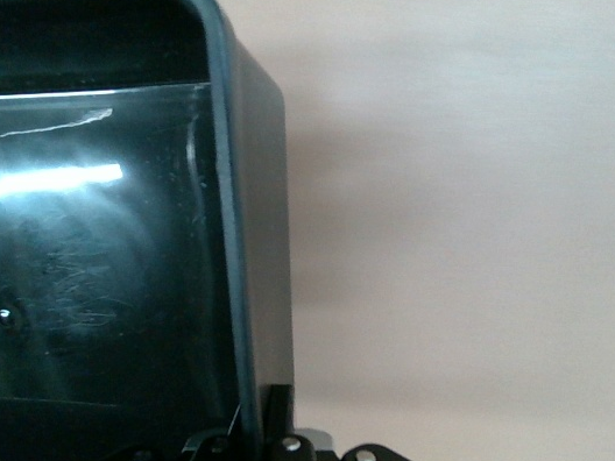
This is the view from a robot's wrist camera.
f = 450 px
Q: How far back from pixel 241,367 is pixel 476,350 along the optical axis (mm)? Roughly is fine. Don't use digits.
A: Two hundred seven millimetres
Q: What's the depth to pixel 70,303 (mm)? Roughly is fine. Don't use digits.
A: Two hundred forty-five millimetres
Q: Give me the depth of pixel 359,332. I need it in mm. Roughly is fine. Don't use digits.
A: Three hundred thirty-five millimetres
